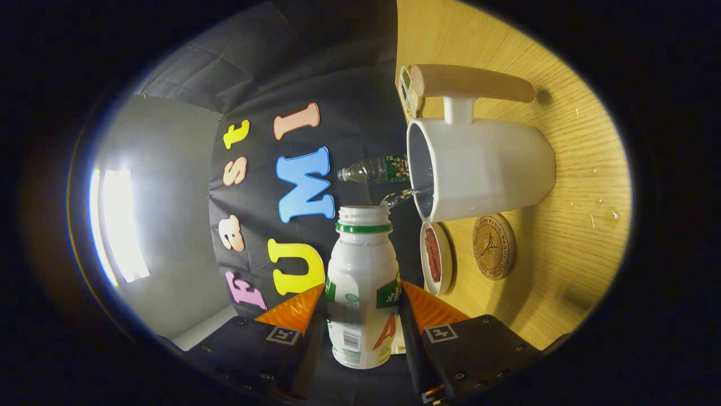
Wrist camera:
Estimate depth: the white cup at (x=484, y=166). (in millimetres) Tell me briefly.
68 millimetres.
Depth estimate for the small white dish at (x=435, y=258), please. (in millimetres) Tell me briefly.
About 284 millimetres.
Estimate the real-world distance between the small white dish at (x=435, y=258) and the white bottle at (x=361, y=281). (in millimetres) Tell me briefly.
Close to 225 millimetres.
